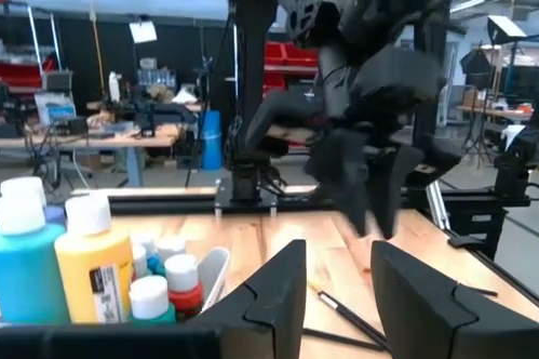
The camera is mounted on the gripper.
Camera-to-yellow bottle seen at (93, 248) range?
9.6 inches
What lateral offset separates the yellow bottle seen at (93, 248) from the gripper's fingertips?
6.4 inches to the left
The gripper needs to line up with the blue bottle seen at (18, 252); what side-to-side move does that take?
8.4 inches to the left
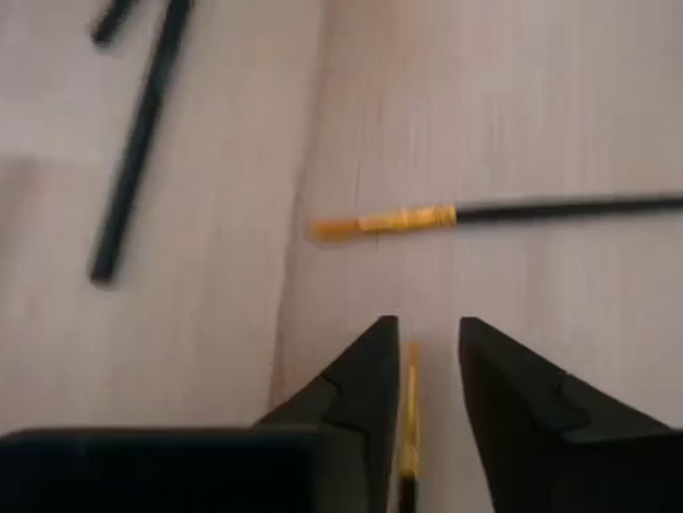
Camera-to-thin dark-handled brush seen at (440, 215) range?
5.1 inches
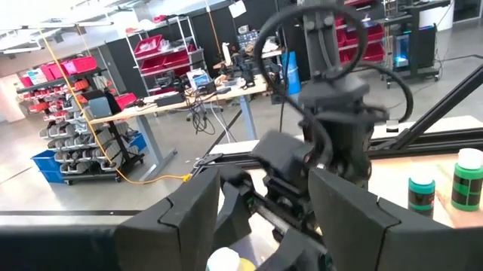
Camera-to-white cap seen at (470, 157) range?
14.3 inches
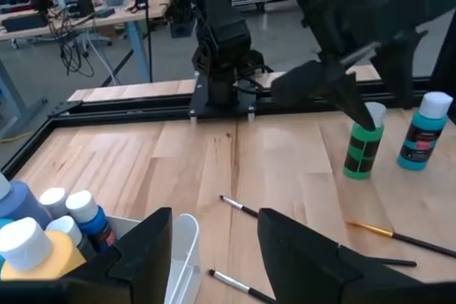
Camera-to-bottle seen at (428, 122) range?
14.1 inches
